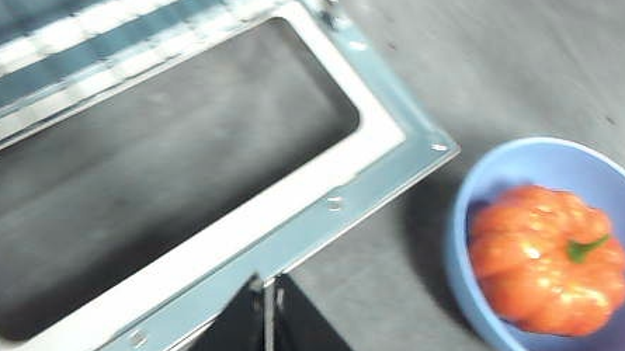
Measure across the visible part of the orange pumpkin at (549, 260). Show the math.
True size ~ 7.9 cm
Endpoints: (549, 190), (549, 333)
Size in pixels = 333 - 190 = 143 px
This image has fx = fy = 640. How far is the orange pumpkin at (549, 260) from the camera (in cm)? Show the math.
Depth = focal length * true size / size in pixels = 640 * 7.9 / 143 = 35.4 cm
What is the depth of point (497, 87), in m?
0.452
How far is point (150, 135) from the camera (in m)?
0.379
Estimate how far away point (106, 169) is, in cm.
36.4
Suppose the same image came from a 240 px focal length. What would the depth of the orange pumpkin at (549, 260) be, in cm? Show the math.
Depth = focal length * true size / size in pixels = 240 * 7.9 / 143 = 13.3 cm
